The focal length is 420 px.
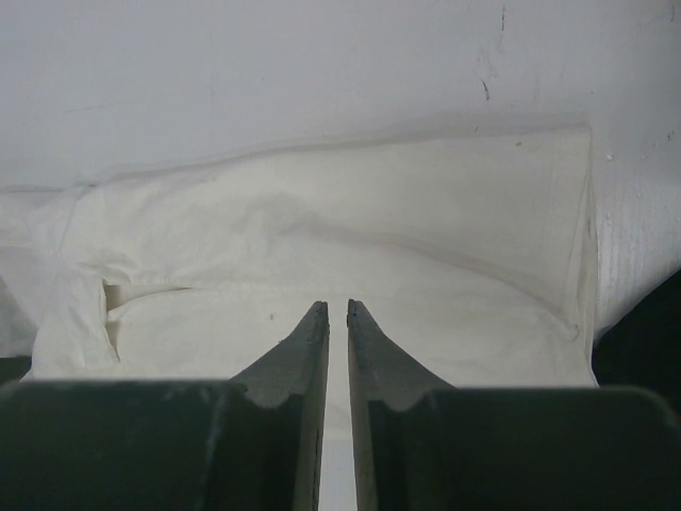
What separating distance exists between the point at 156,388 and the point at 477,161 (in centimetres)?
25.8

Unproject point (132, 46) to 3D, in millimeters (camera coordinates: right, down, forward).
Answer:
(-191, -195, 374)

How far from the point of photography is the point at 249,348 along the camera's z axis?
13.85 inches

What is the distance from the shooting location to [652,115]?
0.760 feet

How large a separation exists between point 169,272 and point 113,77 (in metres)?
0.194

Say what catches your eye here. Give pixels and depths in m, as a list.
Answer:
- flat shirt (351,224): 0.298 m

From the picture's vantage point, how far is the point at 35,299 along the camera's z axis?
1.427ft

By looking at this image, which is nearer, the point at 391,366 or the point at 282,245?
the point at 391,366

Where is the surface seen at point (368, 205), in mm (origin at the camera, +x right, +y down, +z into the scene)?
(19, -39, 294)

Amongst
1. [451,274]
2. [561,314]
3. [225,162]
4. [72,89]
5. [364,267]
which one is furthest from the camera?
[72,89]

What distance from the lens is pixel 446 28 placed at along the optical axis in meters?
0.270

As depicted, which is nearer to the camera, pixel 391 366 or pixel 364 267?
pixel 391 366

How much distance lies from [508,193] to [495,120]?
49 millimetres

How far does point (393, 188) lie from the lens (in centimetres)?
28.6

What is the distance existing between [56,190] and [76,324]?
14.2 centimetres

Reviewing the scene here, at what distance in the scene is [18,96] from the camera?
44.2cm

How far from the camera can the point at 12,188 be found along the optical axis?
0.454m

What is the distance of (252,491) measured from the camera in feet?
0.180
